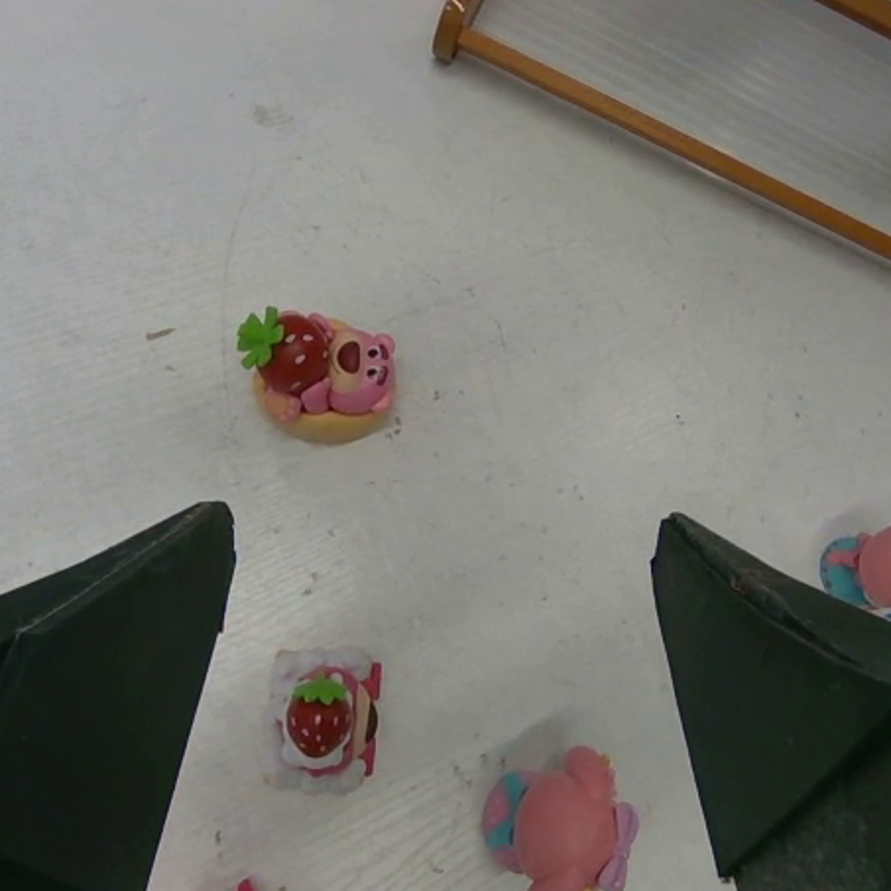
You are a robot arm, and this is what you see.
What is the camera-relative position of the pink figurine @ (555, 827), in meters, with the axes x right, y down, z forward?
(0.032, 0.137, 0.271)
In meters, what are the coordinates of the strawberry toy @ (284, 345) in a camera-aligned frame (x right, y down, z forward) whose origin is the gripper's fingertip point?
(-0.065, -0.053, 0.150)
